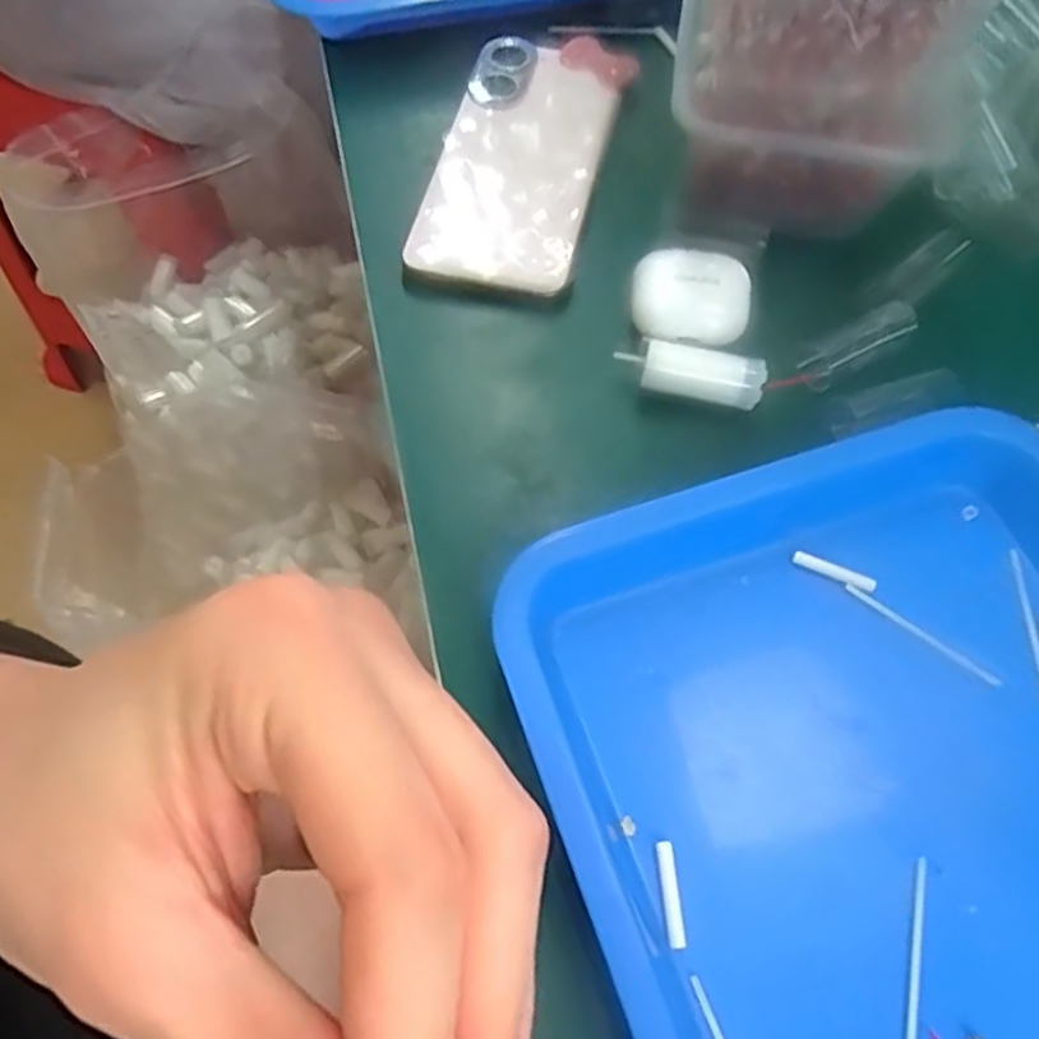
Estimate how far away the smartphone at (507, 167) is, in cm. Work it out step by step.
Edges: (583, 36), (500, 291)
Actual span across the view ≈ 13.2 cm
Span in pixels = √((583 − 500)² + (291 − 36)²) = 268 px
Focal length ≈ 830 px
Distance = focal length × actual span ÷ span in pixels = 830 × 13.2 ÷ 268 = 40.9 cm
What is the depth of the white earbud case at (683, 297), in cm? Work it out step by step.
Edges: (630, 297), (751, 297)
Actual span across the view ≈ 5.2 cm
Span in pixels = 751 − 630 = 121 px
Distance = focal length × actual span ÷ span in pixels = 830 × 5.2 ÷ 121 = 35.7 cm
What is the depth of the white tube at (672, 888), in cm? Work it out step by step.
Edges: (663, 840), (678, 950)
Actual span across the view ≈ 3.5 cm
Span in pixels = √((678 − 663)² + (950 − 840)²) = 111 px
Distance = focal length × actual span ÷ span in pixels = 830 × 3.5 ÷ 111 = 26.2 cm
